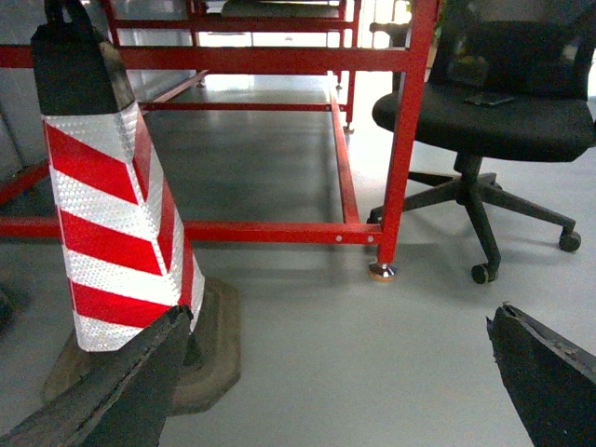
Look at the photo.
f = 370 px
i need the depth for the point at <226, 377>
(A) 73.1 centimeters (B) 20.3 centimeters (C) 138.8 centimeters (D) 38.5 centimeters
A
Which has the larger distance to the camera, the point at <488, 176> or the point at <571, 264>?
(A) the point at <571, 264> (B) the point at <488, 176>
B
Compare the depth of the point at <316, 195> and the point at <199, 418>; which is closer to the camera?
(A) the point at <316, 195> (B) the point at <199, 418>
B
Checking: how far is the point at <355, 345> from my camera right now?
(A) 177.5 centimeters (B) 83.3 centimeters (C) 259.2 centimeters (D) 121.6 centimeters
B
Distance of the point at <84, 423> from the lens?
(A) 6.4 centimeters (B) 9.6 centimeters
A
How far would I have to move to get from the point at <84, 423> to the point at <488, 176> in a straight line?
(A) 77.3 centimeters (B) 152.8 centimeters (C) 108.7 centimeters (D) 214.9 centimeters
B
